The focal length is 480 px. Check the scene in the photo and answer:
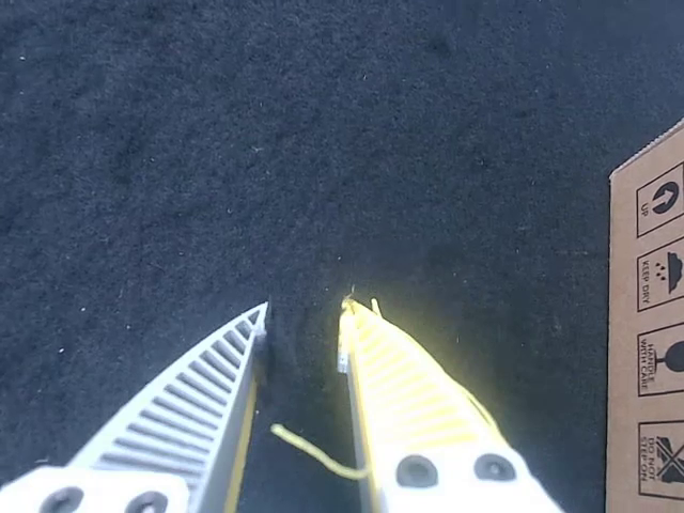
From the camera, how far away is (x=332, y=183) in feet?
0.654

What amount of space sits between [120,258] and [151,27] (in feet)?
0.346

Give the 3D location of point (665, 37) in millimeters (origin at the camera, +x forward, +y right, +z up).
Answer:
(271, 188, 119)

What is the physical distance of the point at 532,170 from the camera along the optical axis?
220mm

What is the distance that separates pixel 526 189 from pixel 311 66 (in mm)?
110

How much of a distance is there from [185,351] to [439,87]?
0.531 feet

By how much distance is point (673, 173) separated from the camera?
18.9 cm

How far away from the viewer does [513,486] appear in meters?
0.072

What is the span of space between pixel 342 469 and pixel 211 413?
0.282 ft

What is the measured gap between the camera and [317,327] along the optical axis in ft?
0.582

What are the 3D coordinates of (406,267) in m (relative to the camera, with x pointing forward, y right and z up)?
(0.192, 0.030, -0.007)

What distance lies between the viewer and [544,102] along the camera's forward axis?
23.6 centimetres

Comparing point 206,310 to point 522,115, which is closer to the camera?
point 206,310

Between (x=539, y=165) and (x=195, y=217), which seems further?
(x=539, y=165)

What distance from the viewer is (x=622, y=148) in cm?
23.5

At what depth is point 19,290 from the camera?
0.163 m

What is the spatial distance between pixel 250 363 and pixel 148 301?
73 mm

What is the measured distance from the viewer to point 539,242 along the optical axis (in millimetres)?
207

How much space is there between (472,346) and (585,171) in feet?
0.344

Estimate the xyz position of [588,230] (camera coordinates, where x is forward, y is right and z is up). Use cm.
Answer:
(21.4, 11.3, 0.9)

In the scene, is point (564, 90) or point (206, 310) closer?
point (206, 310)
